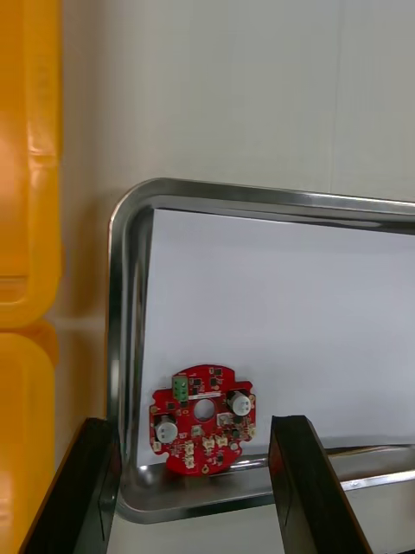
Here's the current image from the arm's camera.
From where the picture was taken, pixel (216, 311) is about 0.281 metres away.
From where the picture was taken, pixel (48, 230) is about 0.181 metres away.
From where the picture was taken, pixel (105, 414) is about 0.235 metres away.
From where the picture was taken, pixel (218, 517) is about 0.306 metres away.
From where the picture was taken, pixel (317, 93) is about 0.286 metres away.
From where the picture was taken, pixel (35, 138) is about 0.175 metres away.
